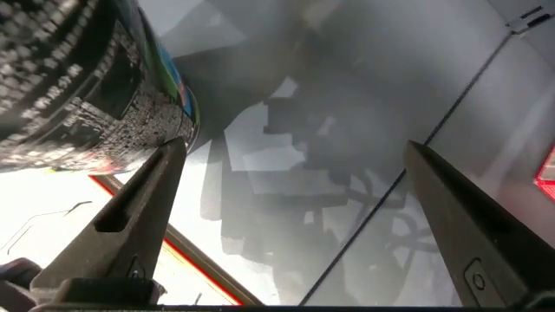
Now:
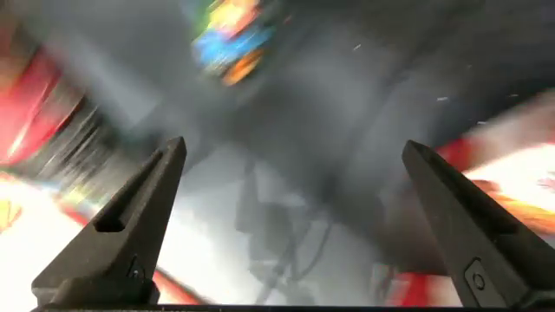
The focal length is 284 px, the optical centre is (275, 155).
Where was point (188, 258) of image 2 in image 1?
[208, 220]
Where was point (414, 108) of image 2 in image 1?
[541, 60]
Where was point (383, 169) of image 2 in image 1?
[480, 139]
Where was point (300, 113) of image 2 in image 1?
[385, 39]
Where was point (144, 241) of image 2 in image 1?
on the gripper
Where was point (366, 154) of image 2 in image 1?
[462, 115]
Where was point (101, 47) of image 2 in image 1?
out of view
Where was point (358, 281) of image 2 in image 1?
[422, 279]
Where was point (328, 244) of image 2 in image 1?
[393, 228]
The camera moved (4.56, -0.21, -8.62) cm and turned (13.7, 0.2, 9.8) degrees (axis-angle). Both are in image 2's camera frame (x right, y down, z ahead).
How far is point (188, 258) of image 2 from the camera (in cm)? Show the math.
In image 1: (208, 220)
Lens distortion: small
With the camera's turn undone = (208, 220) rotated by (-13.7, -0.2, -9.8) degrees = (220, 309)
Parallax in y = 309 - 258 = 51 px
Pixels from centre = 309 - 155 = 154 px
Depth = (focal length * move down - pixels from centre * move ahead) / parallax = (284 * (-0.21) - 154 * (-8.62)) / 51 = (-59.64 - (-1327.48)) / 51 = 1267.84 / 51 = 24.9 cm
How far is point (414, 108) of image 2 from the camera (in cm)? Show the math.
In image 1: (541, 60)
Lens distortion: small
With the camera's turn undone = (541, 60) rotated by (-13.7, -0.2, -9.8) degrees = (509, 91)
Parallax in x = 509 - 414 = 95 px
Pixels from centre = 509 - 275 = 234 px
Depth = (focal length * move right - pixels from centre * move ahead) / parallax = (284 * 4.56 - 234 * (-8.62)) / 95 = (1295.04 - (-2017.08)) / 95 = 3312.12 / 95 = 34.9 cm
